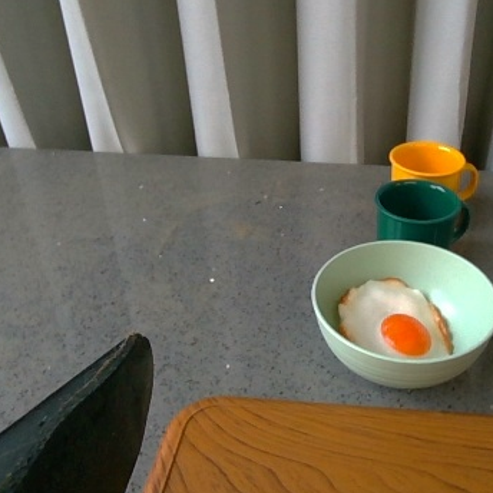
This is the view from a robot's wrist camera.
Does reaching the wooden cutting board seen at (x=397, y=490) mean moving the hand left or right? right
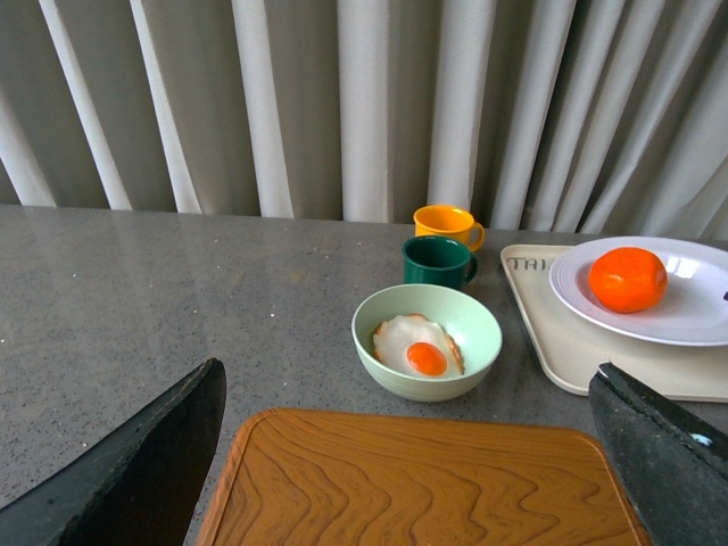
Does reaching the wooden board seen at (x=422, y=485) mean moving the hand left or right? right
